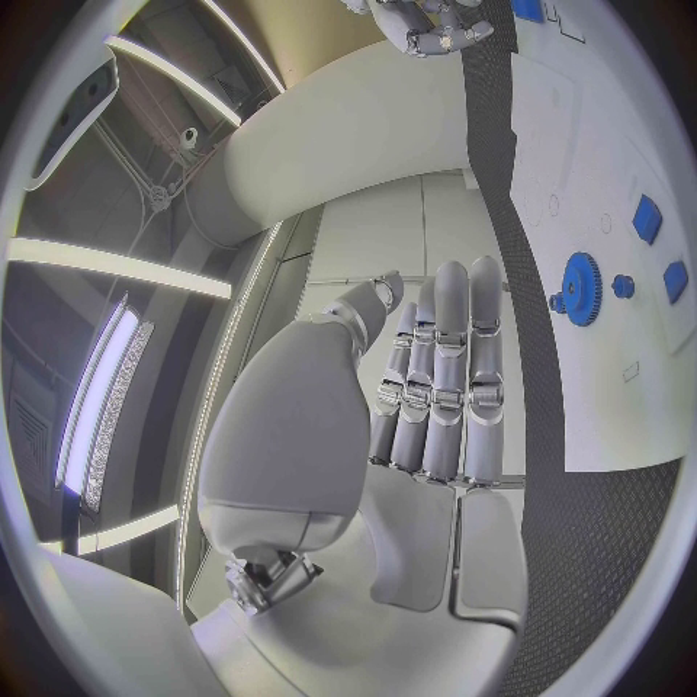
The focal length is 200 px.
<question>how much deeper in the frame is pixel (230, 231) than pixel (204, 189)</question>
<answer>about 0.33 meters</answer>
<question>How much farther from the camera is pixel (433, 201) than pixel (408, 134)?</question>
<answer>about 0.31 meters</answer>
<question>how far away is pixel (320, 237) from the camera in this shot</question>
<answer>about 1.48 meters</answer>
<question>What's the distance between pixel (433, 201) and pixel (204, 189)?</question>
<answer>about 1.84 meters</answer>
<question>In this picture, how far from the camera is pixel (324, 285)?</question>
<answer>about 1.29 meters</answer>
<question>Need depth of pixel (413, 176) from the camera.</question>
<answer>about 1.40 meters</answer>
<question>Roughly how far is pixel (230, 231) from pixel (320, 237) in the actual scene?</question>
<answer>about 0.88 meters</answer>
